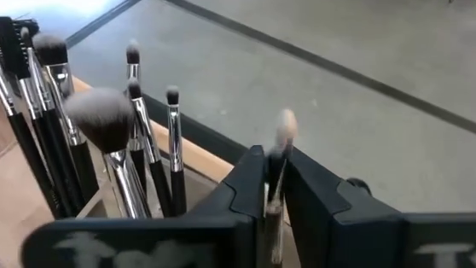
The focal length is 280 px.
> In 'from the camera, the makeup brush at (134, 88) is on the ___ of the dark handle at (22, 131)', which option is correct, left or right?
right
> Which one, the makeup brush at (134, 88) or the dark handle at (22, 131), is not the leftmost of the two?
the makeup brush
